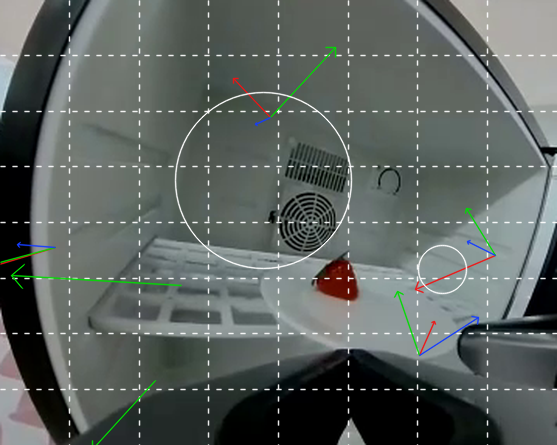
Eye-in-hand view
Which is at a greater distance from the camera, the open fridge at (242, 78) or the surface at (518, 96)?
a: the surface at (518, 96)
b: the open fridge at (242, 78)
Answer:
b
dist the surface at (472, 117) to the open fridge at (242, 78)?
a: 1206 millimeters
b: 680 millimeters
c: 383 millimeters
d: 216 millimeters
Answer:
d
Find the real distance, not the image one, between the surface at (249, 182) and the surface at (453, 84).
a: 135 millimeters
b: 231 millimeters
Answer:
b
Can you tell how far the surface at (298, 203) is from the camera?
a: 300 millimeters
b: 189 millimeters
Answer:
a
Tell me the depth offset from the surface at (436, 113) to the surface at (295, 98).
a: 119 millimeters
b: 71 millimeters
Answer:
b
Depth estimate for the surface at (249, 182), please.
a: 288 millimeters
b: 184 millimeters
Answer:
a
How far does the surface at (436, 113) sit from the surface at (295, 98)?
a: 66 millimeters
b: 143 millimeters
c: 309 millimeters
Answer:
b
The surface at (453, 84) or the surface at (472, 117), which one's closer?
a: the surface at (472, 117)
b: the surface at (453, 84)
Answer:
b
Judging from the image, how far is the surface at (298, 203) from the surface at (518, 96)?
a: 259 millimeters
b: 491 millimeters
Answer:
a
